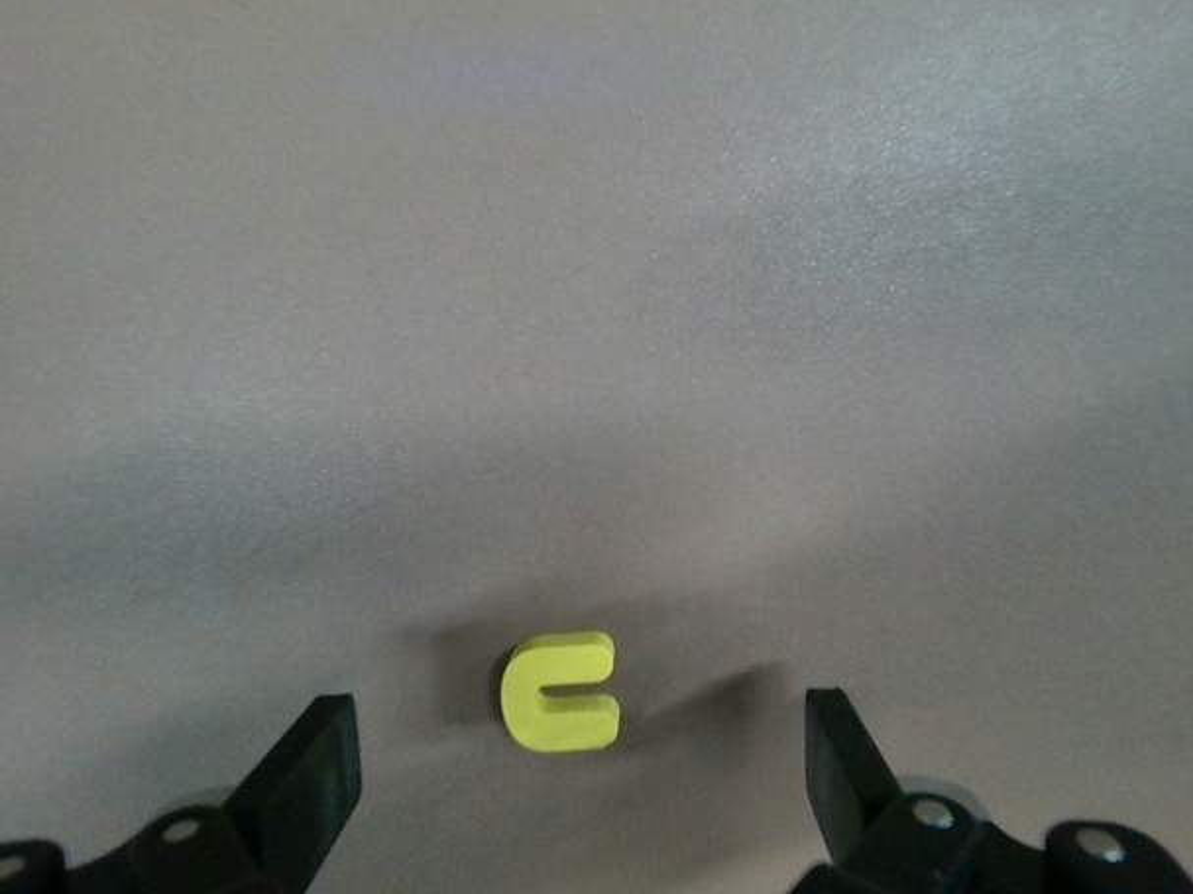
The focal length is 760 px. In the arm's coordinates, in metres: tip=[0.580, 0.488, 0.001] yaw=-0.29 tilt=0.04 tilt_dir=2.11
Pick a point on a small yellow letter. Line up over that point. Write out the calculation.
Small yellow letter: at (582, 722)
Spot straight below the gripper: (583, 702)
Error right in the picture: about 0.000 m
Error up in the picture: about -0.003 m
Picture right, in the arm's axes = (cos(yaw), sin(yaw)) = (cos(-0.29), sin(-0.29)) = (0.958, -0.286)
Picture up, in the arm's axes = (-sin(yaw), cos(yaw)) = (0.286, 0.958)
Move = error right * picture right + error up * picture up = 0.000 * (0.958, -0.286) + (-0.003) * (0.286, 0.958) = (-0.001, -0.003) m
Target = tip + move = (0.580, 0.488) + (-0.001, -0.003) = (0.579, 0.485) m
Distance to move = sqrt((-0.001)^2 + (-0.003)^2) = 0.003 m
Lined up before moving (within 0.02 m)? 0.003 < 0.02, so yes
